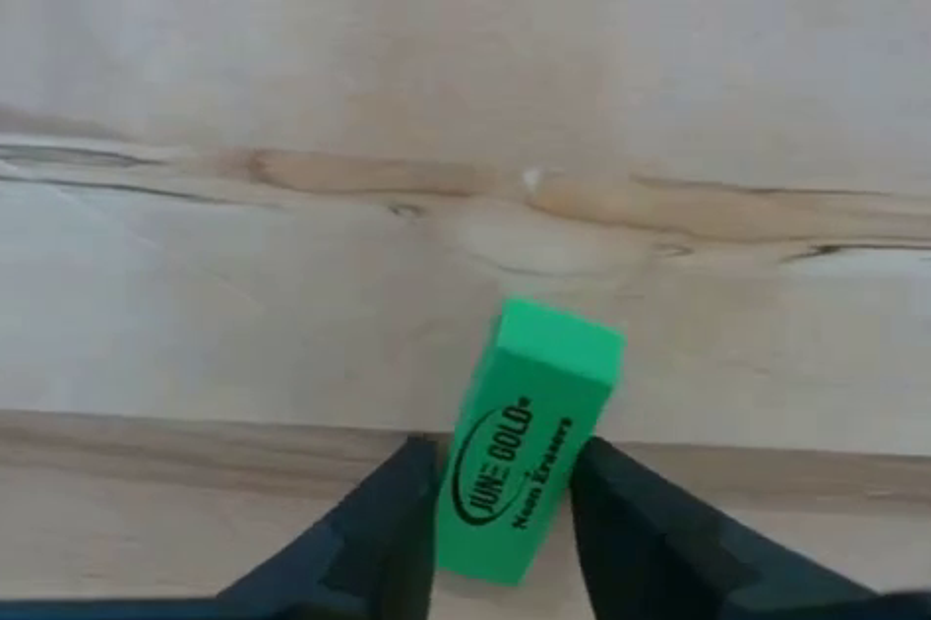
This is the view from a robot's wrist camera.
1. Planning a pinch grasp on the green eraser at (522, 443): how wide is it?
1.9 cm
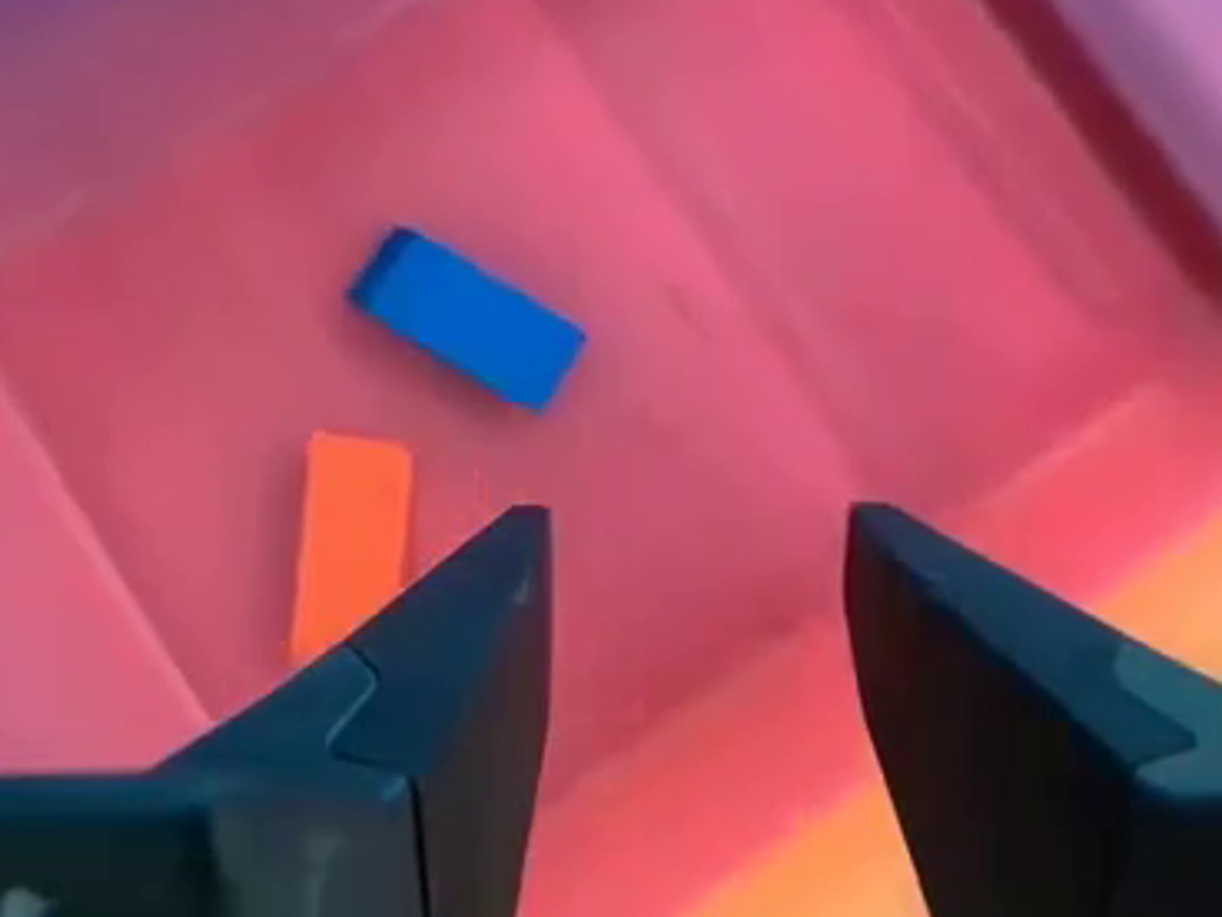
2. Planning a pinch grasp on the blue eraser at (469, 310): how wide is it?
2.2 cm
